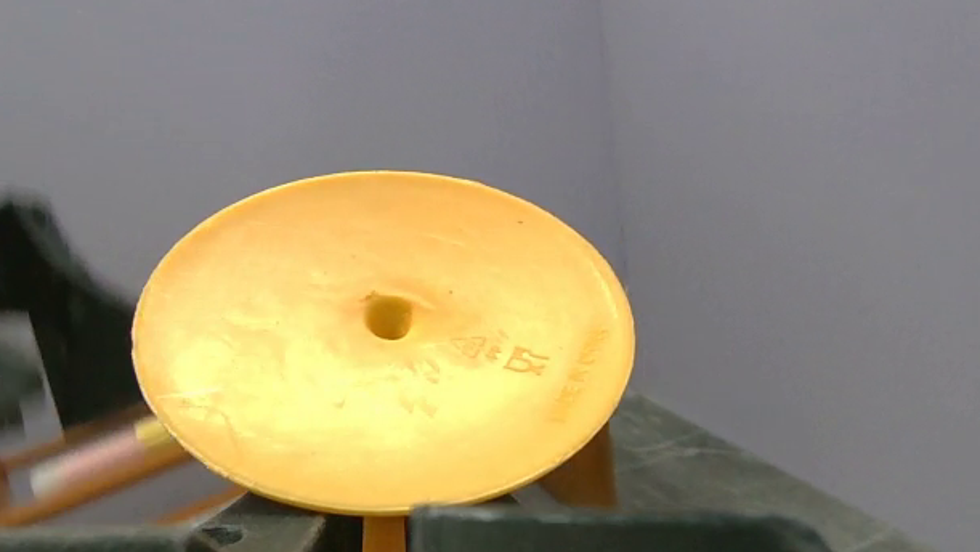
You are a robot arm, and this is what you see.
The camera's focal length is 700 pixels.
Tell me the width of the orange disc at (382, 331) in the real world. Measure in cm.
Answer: I'd put it at 7.3 cm.
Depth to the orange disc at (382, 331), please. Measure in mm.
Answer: Depth: 112 mm.
